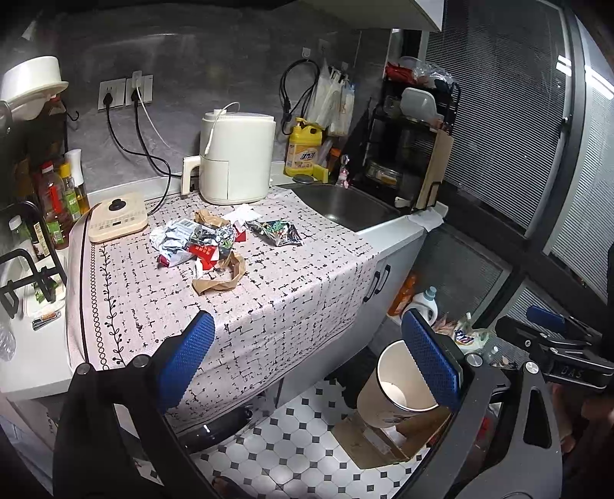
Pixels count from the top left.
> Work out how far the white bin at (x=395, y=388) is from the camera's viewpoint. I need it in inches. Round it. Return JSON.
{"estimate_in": 27}
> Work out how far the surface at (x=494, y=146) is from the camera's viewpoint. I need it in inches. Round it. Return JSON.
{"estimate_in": 26}
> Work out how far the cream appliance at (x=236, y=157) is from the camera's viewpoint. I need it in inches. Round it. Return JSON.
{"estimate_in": 22}
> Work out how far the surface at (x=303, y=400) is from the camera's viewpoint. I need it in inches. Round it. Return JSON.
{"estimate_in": 40}
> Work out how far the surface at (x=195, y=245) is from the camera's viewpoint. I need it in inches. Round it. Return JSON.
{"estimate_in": 16}
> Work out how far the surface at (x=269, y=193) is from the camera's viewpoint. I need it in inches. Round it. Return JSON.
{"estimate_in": 29}
